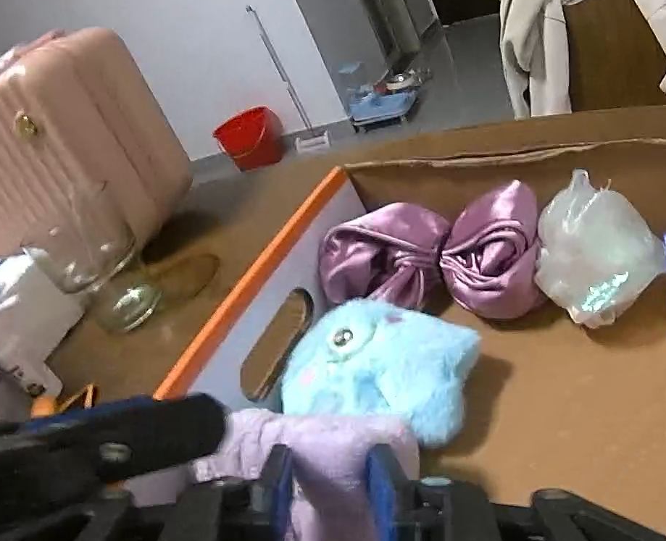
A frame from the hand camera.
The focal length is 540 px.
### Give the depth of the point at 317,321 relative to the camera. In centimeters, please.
27.9 cm

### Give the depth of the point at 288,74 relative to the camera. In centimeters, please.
266.9 cm

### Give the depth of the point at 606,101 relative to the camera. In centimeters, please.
82.5 cm

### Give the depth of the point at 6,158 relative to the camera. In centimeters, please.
44.0 cm

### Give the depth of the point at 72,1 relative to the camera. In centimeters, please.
267.6 cm

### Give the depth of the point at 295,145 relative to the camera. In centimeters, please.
287.5 cm

